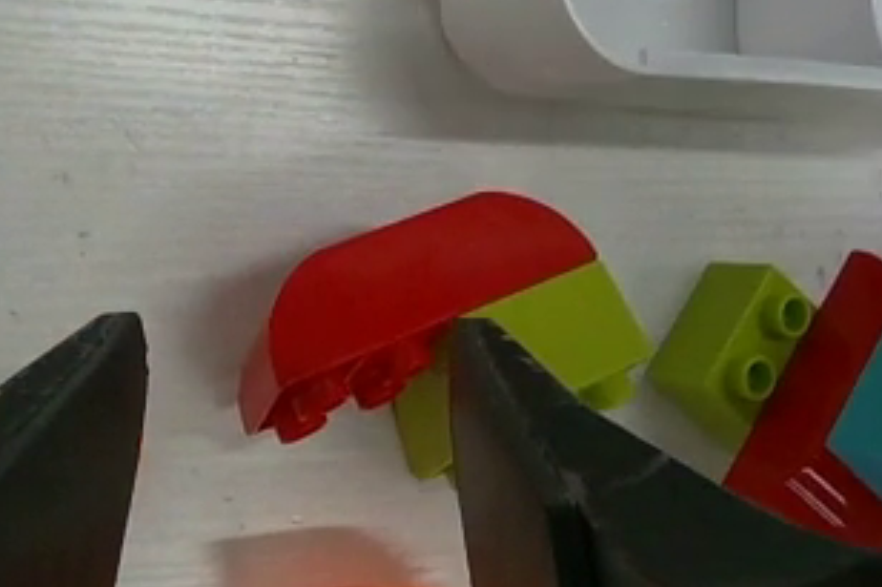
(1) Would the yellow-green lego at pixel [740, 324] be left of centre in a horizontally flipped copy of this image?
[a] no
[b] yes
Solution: [b]
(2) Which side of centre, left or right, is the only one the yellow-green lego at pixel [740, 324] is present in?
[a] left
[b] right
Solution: [b]
